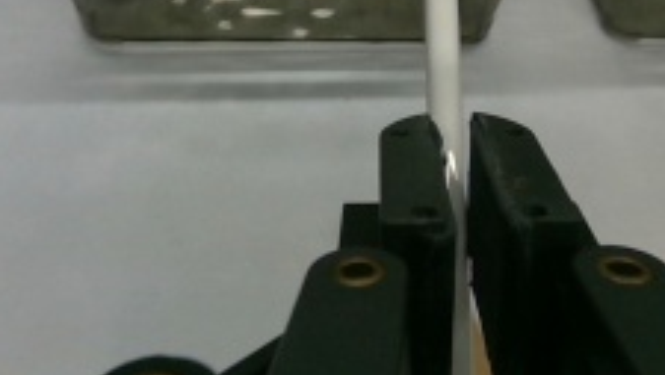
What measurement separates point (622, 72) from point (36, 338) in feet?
0.712

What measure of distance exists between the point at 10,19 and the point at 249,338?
150 millimetres

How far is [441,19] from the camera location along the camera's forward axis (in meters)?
0.114

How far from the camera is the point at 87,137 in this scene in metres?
0.213

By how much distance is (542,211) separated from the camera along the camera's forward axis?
7.7 centimetres

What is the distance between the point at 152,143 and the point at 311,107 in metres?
0.053

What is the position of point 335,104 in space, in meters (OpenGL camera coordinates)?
(0.001, 0.029, -0.226)

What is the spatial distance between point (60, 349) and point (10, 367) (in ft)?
0.039

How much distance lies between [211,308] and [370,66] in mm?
104

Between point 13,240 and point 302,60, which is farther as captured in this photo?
point 302,60

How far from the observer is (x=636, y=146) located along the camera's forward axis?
0.726 feet

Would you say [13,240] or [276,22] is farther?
[276,22]

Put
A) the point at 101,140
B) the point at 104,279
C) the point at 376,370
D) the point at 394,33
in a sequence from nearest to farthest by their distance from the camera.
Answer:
1. the point at 376,370
2. the point at 104,279
3. the point at 101,140
4. the point at 394,33

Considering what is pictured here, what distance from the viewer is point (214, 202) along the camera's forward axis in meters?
0.203

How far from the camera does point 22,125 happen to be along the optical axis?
8.44 inches

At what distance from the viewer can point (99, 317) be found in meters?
0.183

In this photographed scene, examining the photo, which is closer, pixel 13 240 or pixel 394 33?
pixel 13 240

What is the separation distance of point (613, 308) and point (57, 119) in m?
0.196

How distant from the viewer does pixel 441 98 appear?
3.99 inches

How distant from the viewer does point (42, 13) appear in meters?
0.242

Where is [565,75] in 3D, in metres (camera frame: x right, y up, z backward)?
(0.091, 0.043, -0.238)

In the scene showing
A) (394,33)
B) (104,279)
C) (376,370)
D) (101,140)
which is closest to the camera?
(376,370)

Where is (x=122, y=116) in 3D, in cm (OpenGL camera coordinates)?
(-6.9, 2.4, -21.8)
